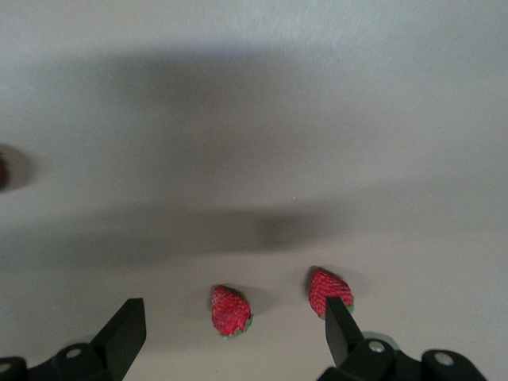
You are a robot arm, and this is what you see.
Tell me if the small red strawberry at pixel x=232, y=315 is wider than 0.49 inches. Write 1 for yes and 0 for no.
1
